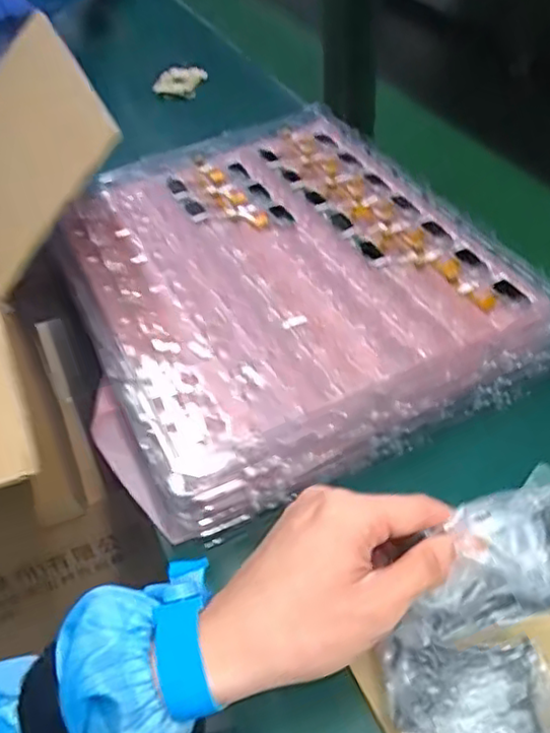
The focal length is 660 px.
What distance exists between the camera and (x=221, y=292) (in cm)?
50.6

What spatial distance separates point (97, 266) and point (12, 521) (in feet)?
0.907

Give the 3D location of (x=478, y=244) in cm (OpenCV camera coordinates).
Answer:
(15.7, -9.4, 51.1)

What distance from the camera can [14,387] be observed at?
20.96 inches

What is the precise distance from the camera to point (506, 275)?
48.3 centimetres

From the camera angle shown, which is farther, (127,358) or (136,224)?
(136,224)

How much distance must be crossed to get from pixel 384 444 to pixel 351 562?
145 millimetres

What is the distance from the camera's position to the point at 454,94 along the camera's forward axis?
1524 mm

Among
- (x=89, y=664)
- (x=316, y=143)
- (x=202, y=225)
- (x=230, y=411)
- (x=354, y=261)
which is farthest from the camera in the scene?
(x=316, y=143)

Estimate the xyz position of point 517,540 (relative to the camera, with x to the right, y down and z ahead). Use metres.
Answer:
(0.111, 0.080, 0.300)

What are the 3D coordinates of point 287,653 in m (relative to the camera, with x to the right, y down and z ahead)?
(0.005, 0.120, 0.275)

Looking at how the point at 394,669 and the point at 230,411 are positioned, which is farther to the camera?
the point at 230,411

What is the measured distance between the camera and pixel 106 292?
0.520 meters

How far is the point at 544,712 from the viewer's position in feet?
1.021

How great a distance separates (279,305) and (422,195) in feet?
0.536

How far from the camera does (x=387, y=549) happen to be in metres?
0.322

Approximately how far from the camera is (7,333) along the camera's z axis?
0.510m

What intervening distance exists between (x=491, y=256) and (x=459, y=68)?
1.167m

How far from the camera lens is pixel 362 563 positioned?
29.4 cm

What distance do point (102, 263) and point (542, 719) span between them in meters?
0.439

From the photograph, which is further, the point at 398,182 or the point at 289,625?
the point at 398,182

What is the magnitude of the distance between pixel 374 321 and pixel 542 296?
0.117 m

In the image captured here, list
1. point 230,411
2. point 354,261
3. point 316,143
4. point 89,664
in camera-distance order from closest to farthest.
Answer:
point 89,664, point 230,411, point 354,261, point 316,143
